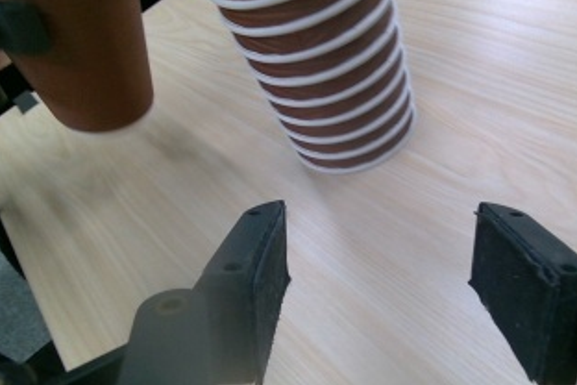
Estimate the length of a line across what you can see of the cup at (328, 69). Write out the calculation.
True size ≈ 7.9 cm
Edge pixels: (259, 83), (402, 55)
Size in the image = √((402 - 259)² + (83 - 55)²) = 146 px
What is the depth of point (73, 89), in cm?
22.1
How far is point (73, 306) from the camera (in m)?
0.259
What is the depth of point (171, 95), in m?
0.373
